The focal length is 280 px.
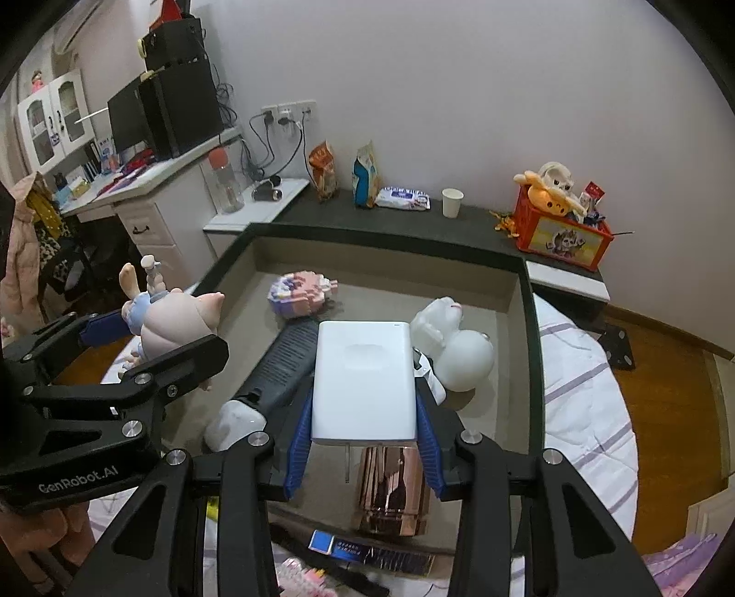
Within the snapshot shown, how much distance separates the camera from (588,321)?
0.754 m

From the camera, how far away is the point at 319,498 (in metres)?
0.163

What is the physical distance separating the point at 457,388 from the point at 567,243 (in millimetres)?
846

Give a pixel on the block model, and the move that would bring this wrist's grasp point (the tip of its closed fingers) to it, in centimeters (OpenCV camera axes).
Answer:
(301, 294), offset (-5.3, -5.4, 10.9)

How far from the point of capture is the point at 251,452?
0.068m

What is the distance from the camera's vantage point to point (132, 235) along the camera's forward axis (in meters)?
0.822

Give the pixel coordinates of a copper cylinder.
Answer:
[391,492]

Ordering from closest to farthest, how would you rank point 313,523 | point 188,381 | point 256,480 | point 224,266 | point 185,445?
point 256,480 < point 188,381 < point 313,523 < point 185,445 < point 224,266

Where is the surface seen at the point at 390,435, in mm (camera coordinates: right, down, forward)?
(10, 42, 91)

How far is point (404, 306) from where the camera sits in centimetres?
26.6

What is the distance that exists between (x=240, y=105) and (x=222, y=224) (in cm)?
55.2

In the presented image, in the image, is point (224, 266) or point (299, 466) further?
point (224, 266)

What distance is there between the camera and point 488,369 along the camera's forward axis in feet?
0.605

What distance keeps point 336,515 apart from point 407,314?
0.181m

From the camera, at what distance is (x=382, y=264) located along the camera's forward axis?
272mm

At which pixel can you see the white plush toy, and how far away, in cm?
(455, 349), 18.2 cm

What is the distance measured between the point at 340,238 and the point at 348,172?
0.915 m

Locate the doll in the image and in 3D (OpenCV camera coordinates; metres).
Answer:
(170,322), at (-0.084, 0.003, 0.104)

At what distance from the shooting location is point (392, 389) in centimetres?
10.2

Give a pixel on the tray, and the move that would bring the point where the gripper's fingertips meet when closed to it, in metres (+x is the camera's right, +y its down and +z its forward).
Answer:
(535, 349), offset (0.120, -0.012, 0.041)

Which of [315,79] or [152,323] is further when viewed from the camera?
[315,79]

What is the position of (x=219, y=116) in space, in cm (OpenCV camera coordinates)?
(-58.6, -81.6, 84.1)
